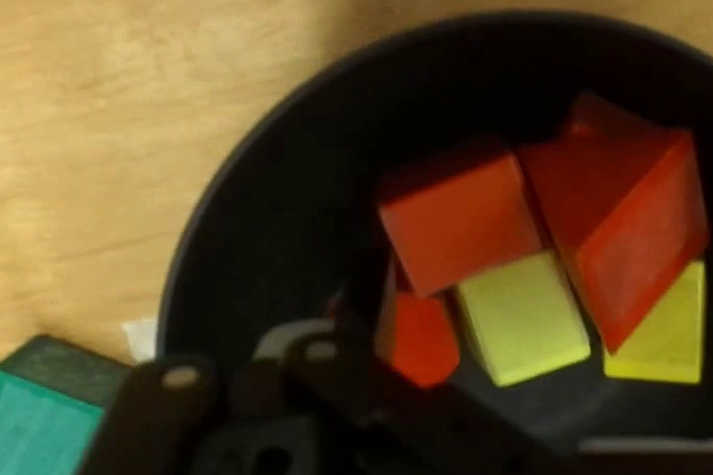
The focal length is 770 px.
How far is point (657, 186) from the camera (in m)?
0.181
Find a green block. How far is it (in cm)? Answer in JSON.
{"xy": [52, 385], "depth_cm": 21.7}
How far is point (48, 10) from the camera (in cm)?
22.0
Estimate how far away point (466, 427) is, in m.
0.090
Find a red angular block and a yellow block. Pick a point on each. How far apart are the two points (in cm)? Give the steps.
Red angular block: pixel (455, 213), depth ≈ 18.9 cm
Yellow block: pixel (525, 335), depth ≈ 20.5 cm
Gap in the image plane ≈ 3.8 cm
Depth gap = 20.5 - 18.9 = 1.6 cm
Total distance = √(gap in the image plane² + depth gap²) = √(3.8² + 1.6²) = 4.1 cm
